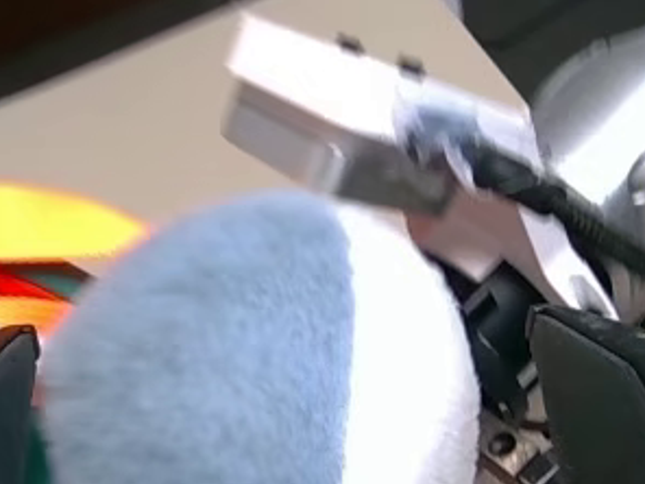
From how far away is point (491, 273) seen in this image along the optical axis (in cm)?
21.9

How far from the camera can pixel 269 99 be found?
186mm

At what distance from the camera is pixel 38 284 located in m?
0.172

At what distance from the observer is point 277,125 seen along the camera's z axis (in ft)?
0.612

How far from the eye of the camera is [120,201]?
565 millimetres

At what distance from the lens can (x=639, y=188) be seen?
0.763 feet

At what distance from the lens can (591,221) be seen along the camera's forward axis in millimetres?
220

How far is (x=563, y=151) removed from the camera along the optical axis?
24.0cm

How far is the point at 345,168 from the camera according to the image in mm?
175
